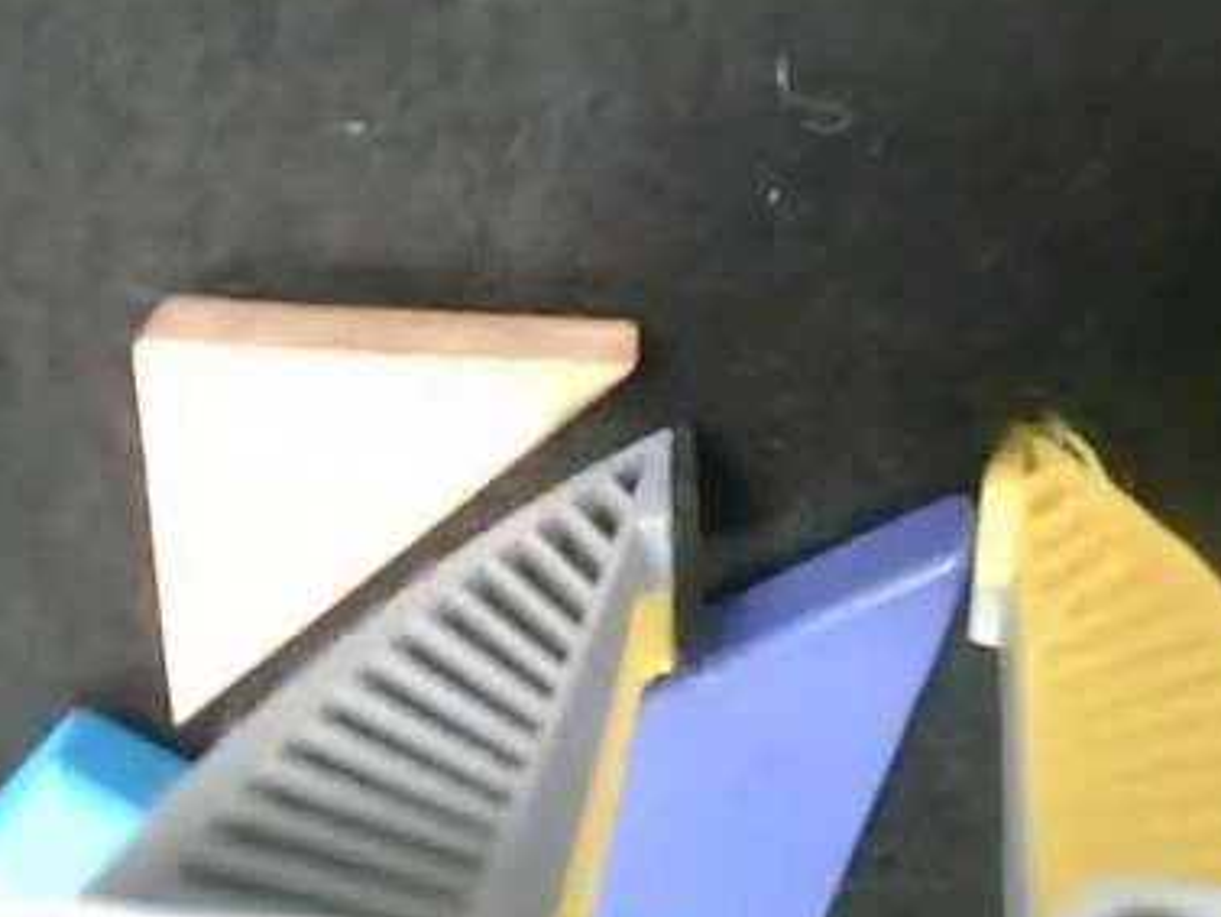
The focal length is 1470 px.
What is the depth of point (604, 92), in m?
0.097
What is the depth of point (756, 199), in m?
0.101
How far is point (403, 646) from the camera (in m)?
0.097
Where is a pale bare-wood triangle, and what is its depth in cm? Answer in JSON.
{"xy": [299, 448], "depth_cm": 10.2}
